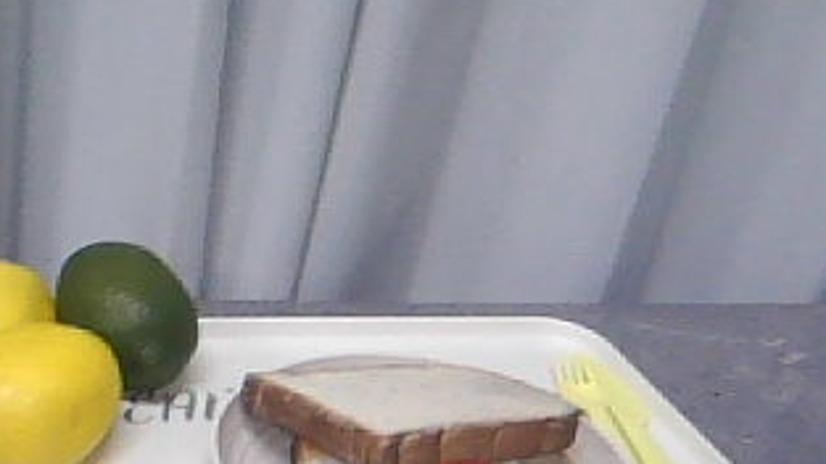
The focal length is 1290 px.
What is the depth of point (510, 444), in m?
0.567
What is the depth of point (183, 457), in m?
0.600
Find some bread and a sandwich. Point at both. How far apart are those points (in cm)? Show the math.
Bread: pixel (407, 415), depth ≈ 55.3 cm
Sandwich: pixel (431, 462), depth ≈ 53.9 cm
Offset across the image ≈ 2.2 cm
Depth offset = 55.3 − 53.9 = 1.4 cm
Straight-line distance = √(offset across the image² + depth offset²) = √(2.2² + 1.4²) = 2.6 cm
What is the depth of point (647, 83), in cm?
79.2
